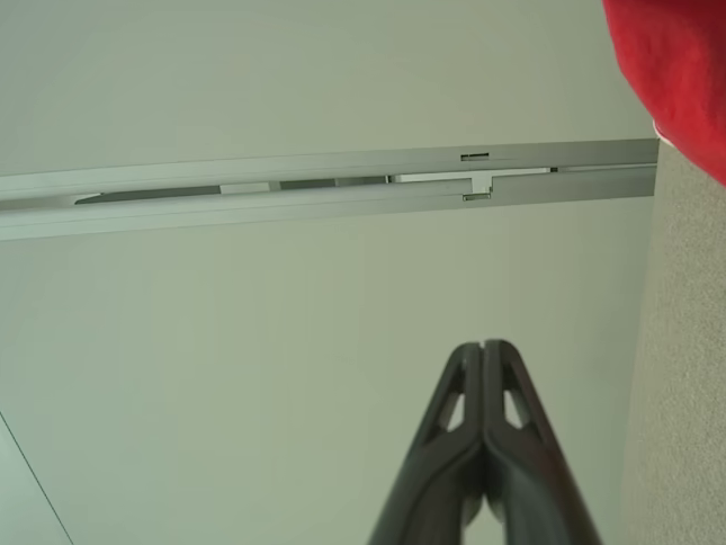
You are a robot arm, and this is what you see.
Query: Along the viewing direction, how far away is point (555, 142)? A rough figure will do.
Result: 0.52 metres
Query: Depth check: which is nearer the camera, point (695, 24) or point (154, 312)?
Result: point (695, 24)
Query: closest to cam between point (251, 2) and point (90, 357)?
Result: point (251, 2)
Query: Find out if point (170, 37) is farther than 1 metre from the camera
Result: no
